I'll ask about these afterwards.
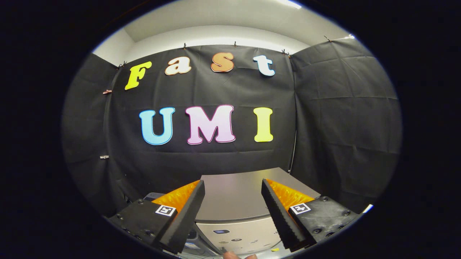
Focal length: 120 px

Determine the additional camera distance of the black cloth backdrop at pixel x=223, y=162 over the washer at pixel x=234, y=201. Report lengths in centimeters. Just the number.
56.5
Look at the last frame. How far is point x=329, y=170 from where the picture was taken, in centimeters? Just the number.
61.8
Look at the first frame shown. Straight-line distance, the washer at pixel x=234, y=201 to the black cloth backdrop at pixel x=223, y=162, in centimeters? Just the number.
57.1
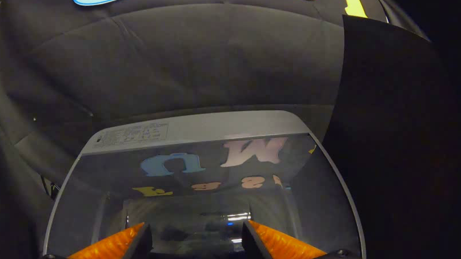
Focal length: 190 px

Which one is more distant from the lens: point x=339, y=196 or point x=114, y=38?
point x=114, y=38
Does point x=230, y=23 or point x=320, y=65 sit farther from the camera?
point x=320, y=65
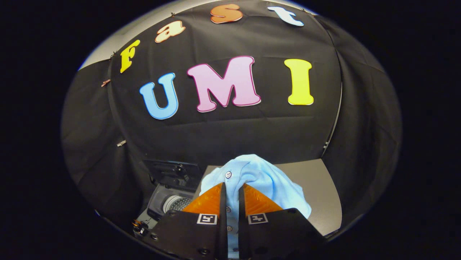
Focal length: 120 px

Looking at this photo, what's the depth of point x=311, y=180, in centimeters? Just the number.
24.0
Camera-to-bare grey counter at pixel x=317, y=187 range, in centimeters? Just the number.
21.0
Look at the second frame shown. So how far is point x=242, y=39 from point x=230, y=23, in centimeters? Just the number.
6.5
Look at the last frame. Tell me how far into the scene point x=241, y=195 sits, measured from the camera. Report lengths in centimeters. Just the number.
11.0
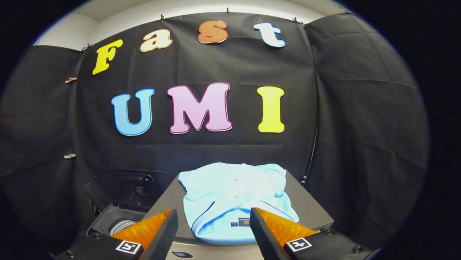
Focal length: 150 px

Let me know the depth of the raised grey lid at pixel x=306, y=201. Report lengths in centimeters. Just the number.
24.8
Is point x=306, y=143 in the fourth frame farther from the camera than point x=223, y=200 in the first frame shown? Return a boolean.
True
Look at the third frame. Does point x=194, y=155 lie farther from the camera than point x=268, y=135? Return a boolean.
True
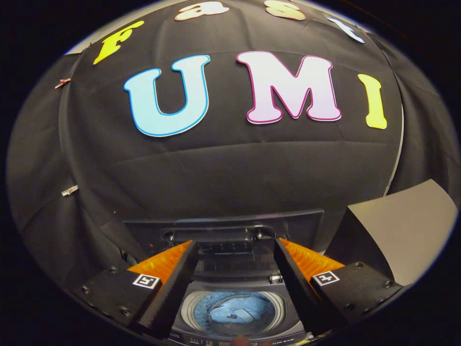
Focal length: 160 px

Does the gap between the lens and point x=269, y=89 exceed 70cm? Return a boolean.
False
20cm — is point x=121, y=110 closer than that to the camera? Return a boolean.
False
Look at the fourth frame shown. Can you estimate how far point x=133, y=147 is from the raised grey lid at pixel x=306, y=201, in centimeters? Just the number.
93.6
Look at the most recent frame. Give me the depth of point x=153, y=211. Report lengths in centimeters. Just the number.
62.3
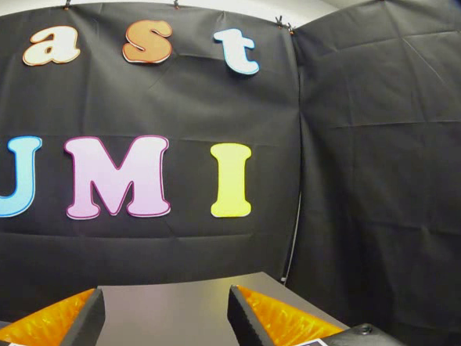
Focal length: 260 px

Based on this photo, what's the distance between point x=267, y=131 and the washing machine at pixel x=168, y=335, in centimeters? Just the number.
89.1
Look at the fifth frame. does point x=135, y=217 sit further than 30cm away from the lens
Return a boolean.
True
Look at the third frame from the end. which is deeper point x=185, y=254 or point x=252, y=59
point x=252, y=59
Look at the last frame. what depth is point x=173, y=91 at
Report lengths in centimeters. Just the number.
88.1
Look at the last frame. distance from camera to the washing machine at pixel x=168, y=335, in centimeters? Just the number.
28.6
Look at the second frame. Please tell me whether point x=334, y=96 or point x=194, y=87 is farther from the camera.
point x=334, y=96
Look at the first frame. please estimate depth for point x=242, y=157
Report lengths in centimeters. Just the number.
88.1
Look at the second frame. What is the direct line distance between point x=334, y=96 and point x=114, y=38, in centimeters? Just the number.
75.6
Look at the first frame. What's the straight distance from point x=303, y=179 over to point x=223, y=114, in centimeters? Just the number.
93.8
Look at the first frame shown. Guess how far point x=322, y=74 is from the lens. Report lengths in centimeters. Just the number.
60.1
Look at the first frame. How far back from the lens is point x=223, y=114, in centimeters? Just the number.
84.6
